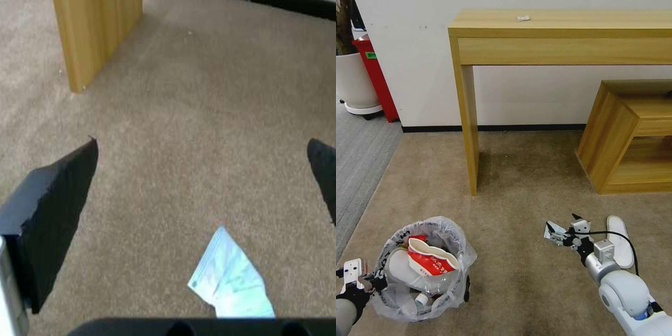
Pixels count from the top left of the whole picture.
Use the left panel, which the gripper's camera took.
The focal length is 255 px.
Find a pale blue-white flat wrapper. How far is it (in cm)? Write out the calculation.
Pixel: (230, 280)
Opposite edges: (207, 303), (253, 266)
Size in the image = √((253 - 207)² + (303 - 266)²) = 59 px
True size ≈ 7.8 cm
Depth = focal length × true size / size in the image = 255 × 7.8 / 59 = 33.7 cm
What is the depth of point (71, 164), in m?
0.101
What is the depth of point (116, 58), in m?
0.681
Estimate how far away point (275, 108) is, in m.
0.609
